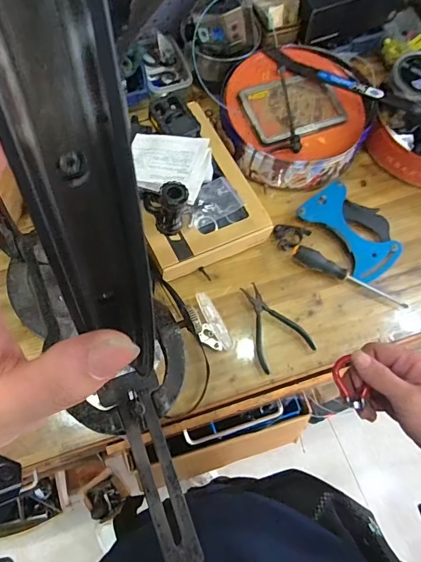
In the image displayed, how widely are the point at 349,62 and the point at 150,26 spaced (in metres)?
0.42

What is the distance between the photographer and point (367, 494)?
1.43 metres

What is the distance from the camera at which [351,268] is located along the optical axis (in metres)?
0.83

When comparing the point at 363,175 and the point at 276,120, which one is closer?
the point at 276,120

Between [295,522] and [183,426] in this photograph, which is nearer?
[295,522]

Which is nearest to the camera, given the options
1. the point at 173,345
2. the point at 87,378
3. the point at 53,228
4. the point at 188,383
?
the point at 53,228

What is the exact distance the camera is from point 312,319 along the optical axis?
77.5 centimetres

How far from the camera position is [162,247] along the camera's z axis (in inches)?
28.19

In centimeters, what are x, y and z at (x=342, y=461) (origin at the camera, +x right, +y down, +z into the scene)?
(44.6, 63.4, 146.2)

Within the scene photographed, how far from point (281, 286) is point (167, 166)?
0.30 m

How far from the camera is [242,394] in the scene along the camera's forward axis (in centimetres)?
70.9

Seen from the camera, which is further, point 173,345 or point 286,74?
point 286,74

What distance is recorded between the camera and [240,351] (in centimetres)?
73.4

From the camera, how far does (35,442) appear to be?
0.63 meters

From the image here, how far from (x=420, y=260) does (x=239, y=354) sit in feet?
1.35

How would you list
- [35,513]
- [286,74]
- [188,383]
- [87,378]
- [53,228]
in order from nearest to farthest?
[53,228] < [87,378] < [188,383] < [286,74] < [35,513]

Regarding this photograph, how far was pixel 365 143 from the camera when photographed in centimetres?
95.1

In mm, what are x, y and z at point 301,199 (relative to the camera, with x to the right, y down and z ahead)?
(173, -155, 884)

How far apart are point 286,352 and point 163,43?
0.69 m

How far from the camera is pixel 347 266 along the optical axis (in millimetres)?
834

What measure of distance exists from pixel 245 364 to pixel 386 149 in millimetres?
529

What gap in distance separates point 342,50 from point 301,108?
0.21m

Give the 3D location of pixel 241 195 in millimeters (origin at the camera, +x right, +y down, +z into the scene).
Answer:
(50, -151, 794)
